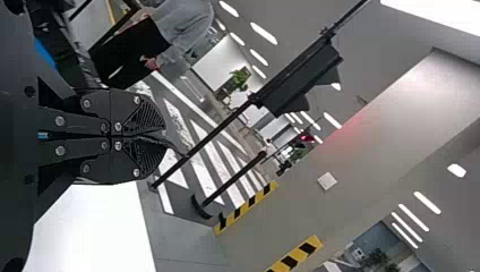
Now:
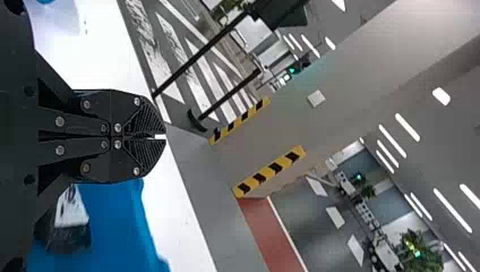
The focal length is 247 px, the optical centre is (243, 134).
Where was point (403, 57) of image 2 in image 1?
[411, 137]
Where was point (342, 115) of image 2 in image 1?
[357, 199]
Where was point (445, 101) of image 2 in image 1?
[461, 174]
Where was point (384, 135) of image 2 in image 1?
[398, 207]
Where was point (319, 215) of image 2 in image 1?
out of view
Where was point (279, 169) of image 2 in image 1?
[293, 264]
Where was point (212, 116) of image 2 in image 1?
[217, 200]
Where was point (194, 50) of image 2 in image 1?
[198, 130]
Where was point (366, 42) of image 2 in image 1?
[370, 123]
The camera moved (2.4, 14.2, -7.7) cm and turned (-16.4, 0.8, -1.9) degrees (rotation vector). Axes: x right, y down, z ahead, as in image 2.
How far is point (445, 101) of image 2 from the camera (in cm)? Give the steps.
Match in image 1: (461, 174)
Lens distortion: small
With the camera's turn undone = (461, 174) rotated by (16.4, -0.8, 1.9) degrees = (453, 110)
Disparity in y = 110 − 101 = 9 px, too small to triangulate
Depth ≈ 351.0 cm
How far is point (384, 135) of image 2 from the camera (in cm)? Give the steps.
Match in image 1: (398, 207)
Lens distortion: small
With the camera's turn undone = (398, 207) rotated by (16.4, -0.8, 1.9) degrees = (385, 139)
Disparity in y = 139 − 135 = 4 px, too small to triangulate
Depth ≈ 780.7 cm
